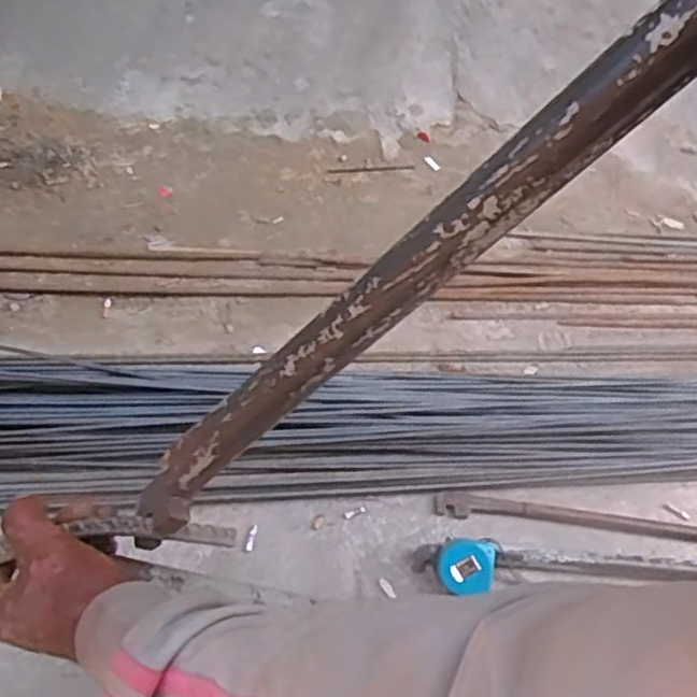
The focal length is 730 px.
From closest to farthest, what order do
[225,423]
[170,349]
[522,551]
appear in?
1. [225,423]
2. [522,551]
3. [170,349]

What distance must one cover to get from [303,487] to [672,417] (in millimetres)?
630

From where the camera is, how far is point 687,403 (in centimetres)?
124.8

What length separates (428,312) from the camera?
135.8 cm

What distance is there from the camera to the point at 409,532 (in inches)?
42.41

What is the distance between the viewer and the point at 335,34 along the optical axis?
5.775ft

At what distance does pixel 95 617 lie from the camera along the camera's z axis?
39.6cm

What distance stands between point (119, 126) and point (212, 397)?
0.77 metres

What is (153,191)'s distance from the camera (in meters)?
1.48

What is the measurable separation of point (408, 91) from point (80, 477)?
1184 millimetres

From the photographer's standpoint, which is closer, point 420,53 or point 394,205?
point 394,205

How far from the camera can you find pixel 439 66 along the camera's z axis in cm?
179.1

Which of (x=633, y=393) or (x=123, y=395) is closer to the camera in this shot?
(x=123, y=395)

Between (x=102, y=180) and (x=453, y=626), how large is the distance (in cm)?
140.8

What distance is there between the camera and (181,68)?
166.1 centimetres

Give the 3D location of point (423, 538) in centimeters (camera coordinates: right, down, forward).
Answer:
(11.0, 27.9, 107.1)

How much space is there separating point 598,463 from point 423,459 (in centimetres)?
28.2

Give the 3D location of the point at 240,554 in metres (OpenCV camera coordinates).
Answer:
(-0.151, 0.288, 1.021)

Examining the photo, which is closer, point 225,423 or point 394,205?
point 225,423

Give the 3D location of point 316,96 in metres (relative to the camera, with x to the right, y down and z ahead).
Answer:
(-0.075, -0.594, 1.716)

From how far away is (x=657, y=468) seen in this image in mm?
1173

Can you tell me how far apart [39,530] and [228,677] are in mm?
170

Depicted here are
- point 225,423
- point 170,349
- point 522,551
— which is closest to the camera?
point 225,423
